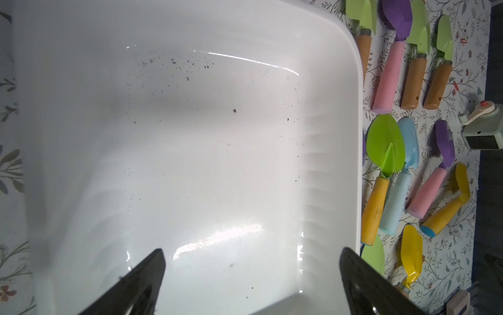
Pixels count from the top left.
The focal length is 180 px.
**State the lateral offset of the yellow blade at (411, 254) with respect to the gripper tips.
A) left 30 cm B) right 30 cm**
B) right 30 cm

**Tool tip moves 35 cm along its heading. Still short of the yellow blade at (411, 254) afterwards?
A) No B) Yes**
A) No

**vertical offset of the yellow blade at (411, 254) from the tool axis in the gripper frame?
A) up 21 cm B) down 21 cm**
B) down 21 cm

